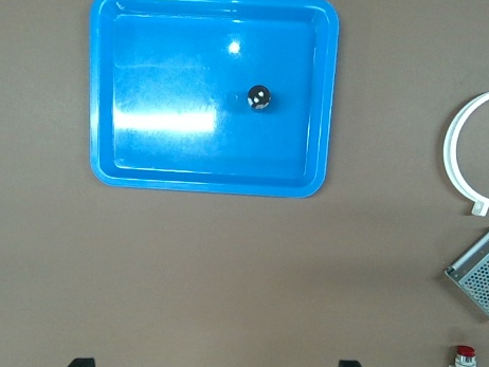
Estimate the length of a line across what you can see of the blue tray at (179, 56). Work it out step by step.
Actual span ≈ 33.3 cm
Edges: (90, 86), (332, 98)
Apparent span = √((332 - 90)² + (98 - 86)²) = 242 px
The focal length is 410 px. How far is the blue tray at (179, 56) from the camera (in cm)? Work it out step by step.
Distance = focal length × actual span / apparent span = 410 × 33.3 / 242 = 56.4 cm
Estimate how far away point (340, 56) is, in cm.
57.1
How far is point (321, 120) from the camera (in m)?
0.56
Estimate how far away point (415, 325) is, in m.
0.64
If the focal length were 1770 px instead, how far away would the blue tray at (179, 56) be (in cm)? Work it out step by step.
Distance = focal length × actual span / apparent span = 1770 × 33.3 / 242 = 243.6 cm
